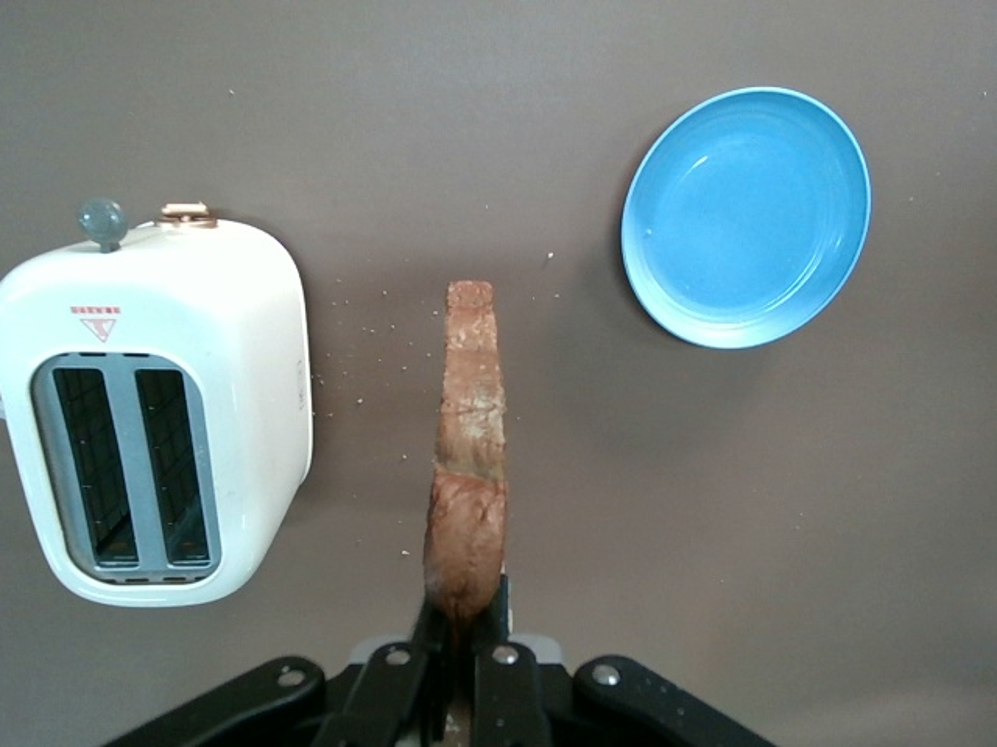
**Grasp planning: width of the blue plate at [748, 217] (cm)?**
20 centimetres

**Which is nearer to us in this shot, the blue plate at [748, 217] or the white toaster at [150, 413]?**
The white toaster

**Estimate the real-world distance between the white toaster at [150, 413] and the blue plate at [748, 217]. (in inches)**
18 inches

